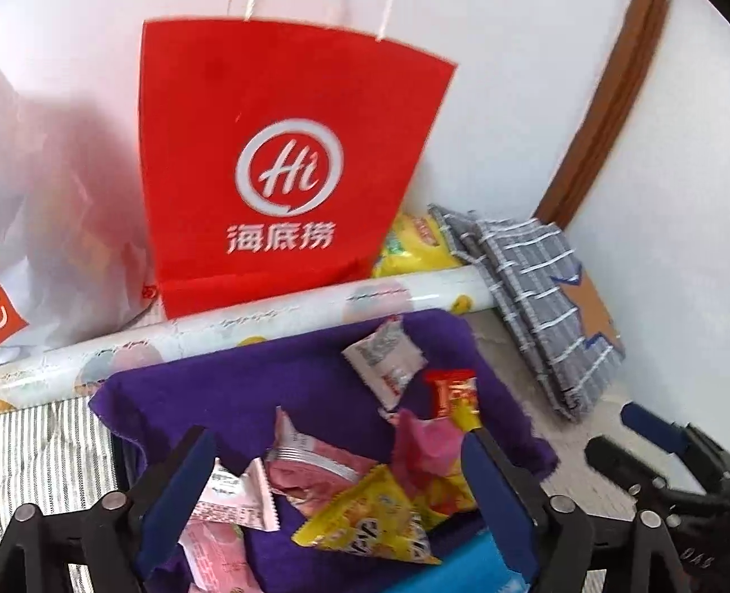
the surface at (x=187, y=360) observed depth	9.6 inches
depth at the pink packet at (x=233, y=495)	7.3 inches
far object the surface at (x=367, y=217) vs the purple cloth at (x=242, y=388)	the surface at (x=367, y=217)
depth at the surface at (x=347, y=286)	13.4 inches
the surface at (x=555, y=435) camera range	13.3 inches
